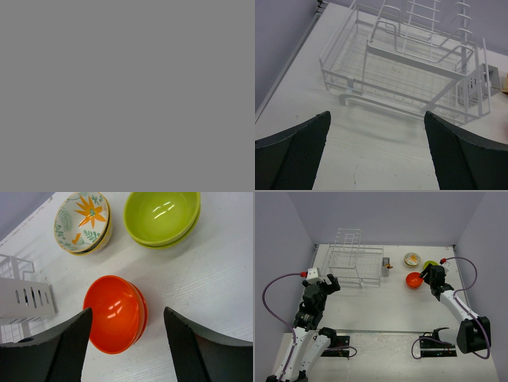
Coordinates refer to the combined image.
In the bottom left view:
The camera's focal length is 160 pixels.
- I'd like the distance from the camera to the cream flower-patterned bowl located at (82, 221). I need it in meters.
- 0.327 m
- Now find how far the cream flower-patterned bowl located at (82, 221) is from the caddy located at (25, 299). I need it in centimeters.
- 19.6 cm
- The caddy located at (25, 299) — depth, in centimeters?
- 30.7 cm
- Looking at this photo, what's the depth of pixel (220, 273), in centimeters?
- 24.1 cm
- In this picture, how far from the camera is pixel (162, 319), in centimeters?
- 27.0 cm
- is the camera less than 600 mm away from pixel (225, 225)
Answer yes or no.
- Yes
